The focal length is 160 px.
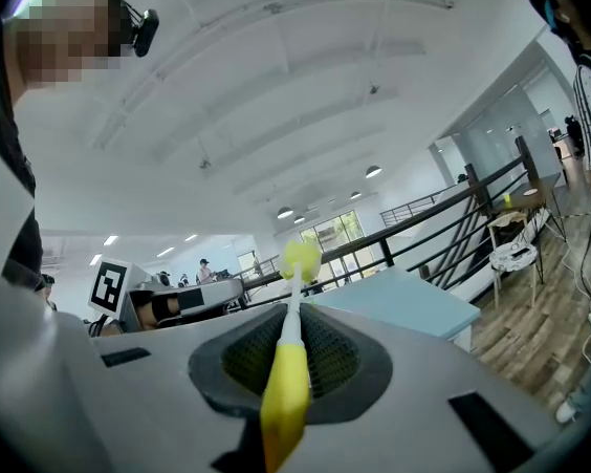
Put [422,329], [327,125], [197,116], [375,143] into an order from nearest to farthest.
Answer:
[422,329] → [197,116] → [327,125] → [375,143]

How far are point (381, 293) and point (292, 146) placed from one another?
4.038 metres

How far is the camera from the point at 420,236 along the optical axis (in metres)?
2.455

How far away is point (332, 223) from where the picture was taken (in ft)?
25.166

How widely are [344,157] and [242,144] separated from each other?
3.614m

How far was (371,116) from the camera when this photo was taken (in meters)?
3.385

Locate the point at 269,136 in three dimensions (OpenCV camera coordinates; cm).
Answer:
(-58.3, -227.1, 319.3)

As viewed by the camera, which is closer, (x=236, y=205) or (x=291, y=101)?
(x=291, y=101)

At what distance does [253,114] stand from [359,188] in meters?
5.888

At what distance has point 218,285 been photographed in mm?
167

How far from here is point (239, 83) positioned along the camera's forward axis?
1713 mm

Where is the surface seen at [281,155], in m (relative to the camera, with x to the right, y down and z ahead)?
(-0.381, -2.192, 3.970)

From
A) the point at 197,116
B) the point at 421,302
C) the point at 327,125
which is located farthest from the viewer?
the point at 327,125

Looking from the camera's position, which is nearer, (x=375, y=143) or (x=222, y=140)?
(x=222, y=140)

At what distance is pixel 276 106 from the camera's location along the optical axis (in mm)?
2439

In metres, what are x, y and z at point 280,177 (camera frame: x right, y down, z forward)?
(-0.499, -1.934, 4.978)

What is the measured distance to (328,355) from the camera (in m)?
0.073

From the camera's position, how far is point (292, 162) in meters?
4.434

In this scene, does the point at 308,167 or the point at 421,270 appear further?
the point at 308,167

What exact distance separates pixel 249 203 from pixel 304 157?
8.712 feet

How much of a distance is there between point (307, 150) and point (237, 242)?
14.252 feet

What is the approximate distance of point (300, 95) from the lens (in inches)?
93.15

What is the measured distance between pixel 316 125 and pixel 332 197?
13.931 feet
